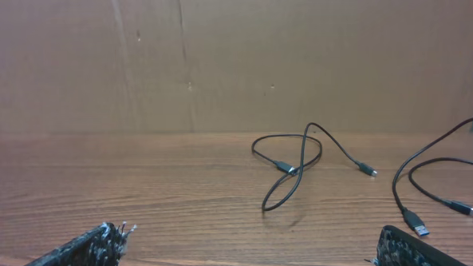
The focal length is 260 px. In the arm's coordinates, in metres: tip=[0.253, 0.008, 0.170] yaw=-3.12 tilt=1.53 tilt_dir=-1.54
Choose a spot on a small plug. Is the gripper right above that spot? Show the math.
Small plug: at (458, 206)
Where the gripper would land: below the image
Gap right in the image ≈ 0.289 m
Gap up in the image ≈ 0.222 m
Image right, in the arm's axes = (cos(yaw), sin(yaw)) = (cos(-3.12), sin(-3.12)) = (-1.000, -0.022)
Image up, in the arm's axes = (-sin(yaw), cos(yaw)) = (0.022, -1.000)
Move = gap right × image right + gap up × image up = 0.289 × (-1.000, -0.022) + 0.222 × (0.022, -1.000) = (-0.284, -0.228) m
Goal = tip + move = (0.253, 0.008) + (-0.284, -0.228) = (-0.031, -0.220) m
Distance to move = √((-0.284)² + (-0.228)²) = 0.364 m
Lined up (within 0.02 m)? 0.364 ≥ 0.02, so no
